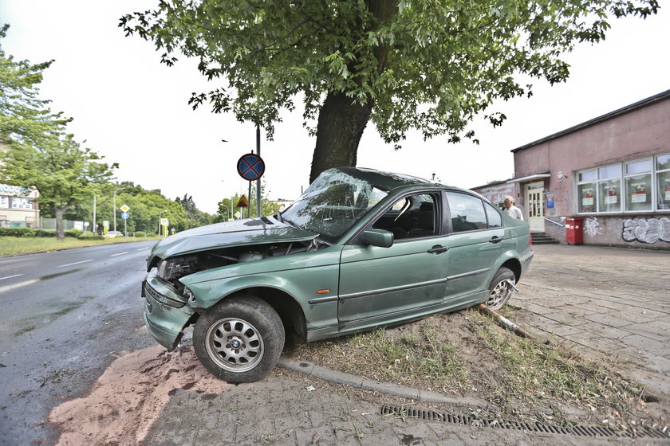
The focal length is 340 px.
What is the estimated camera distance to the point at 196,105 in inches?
262

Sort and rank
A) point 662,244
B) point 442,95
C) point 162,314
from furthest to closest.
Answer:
point 662,244 → point 442,95 → point 162,314

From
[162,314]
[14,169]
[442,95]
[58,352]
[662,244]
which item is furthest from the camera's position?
[14,169]

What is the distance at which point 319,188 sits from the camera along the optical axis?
4219 millimetres

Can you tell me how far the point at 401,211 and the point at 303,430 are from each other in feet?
8.23

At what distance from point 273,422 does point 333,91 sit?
4149 mm

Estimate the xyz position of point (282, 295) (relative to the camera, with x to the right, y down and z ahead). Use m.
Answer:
(-0.44, 0.61, 2.87)

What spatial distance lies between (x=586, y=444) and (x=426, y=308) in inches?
62.1

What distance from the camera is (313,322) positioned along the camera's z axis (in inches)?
113

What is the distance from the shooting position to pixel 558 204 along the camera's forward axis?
16.2 meters

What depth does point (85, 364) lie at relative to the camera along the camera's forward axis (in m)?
3.27

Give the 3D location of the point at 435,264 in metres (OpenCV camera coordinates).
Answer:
(1.00, 0.41, 3.39)

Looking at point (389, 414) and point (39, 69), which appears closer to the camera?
point (389, 414)

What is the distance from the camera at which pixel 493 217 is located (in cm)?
420

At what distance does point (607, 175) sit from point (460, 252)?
47.5 ft

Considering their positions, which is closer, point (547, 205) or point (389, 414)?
point (389, 414)

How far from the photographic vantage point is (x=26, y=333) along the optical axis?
413 centimetres

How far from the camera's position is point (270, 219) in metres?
4.05

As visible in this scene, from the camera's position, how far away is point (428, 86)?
580 cm

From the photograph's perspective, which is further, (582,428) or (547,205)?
(547,205)

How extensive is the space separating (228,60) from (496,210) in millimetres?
4259

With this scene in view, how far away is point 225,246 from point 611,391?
121 inches

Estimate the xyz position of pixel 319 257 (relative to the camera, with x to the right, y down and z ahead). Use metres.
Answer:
(-0.13, 0.29, 2.84)
